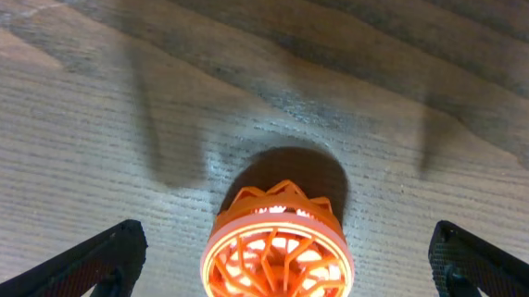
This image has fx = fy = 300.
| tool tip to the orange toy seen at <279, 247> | 3mm. |
